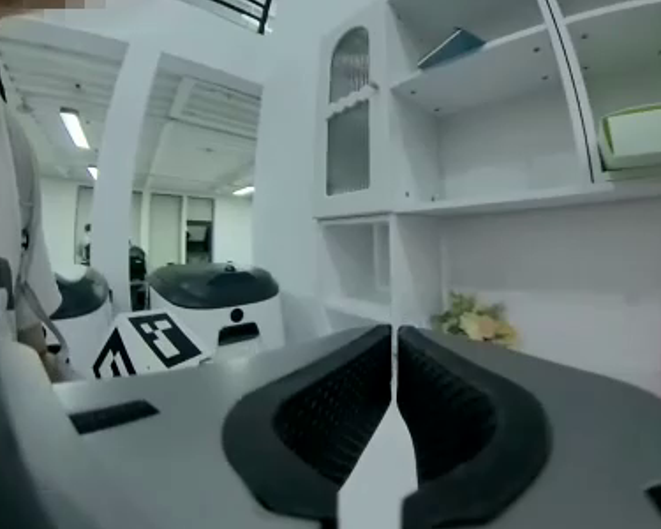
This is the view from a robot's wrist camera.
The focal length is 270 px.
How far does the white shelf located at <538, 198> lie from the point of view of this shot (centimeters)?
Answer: roughly 35.2 cm
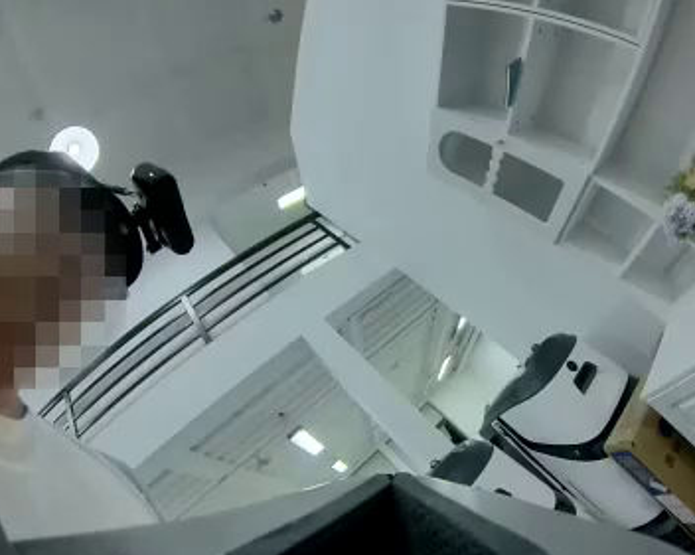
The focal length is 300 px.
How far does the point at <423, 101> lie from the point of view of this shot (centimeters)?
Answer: roughly 141.1 cm
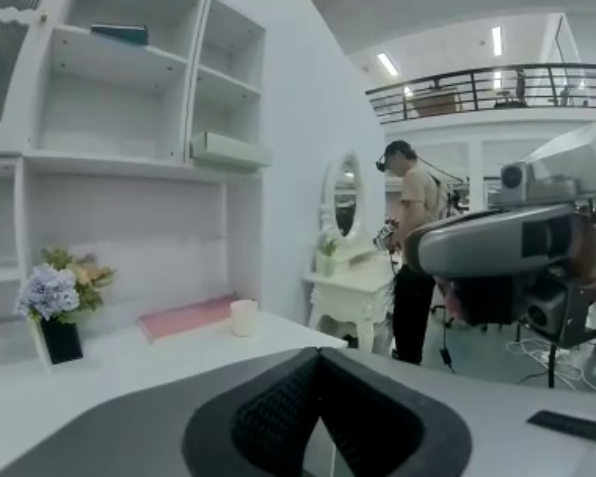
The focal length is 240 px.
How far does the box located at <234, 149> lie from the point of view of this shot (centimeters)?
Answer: roughly 65.5 cm
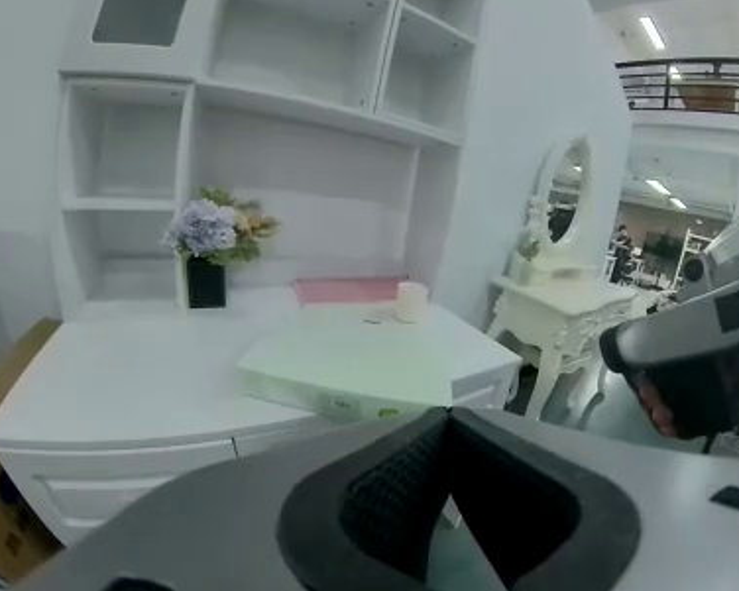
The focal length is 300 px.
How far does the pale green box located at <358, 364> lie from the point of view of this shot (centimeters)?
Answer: roughly 48.2 cm
